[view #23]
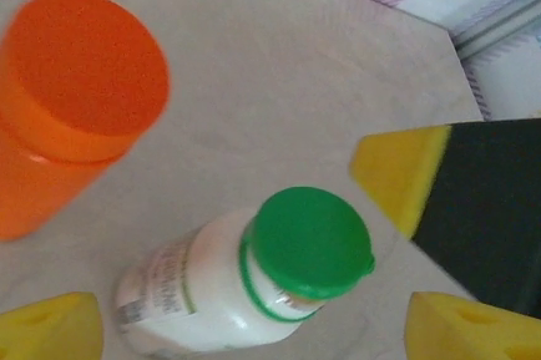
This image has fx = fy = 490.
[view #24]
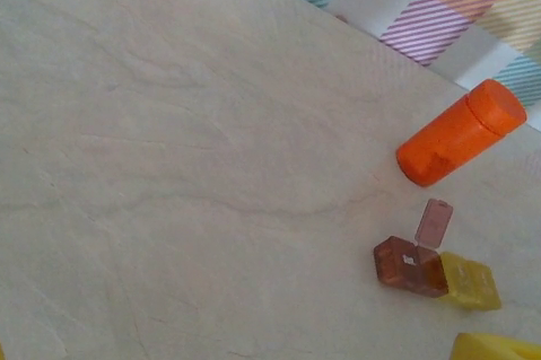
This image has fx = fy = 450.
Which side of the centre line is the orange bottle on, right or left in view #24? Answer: right
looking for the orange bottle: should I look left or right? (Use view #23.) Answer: left
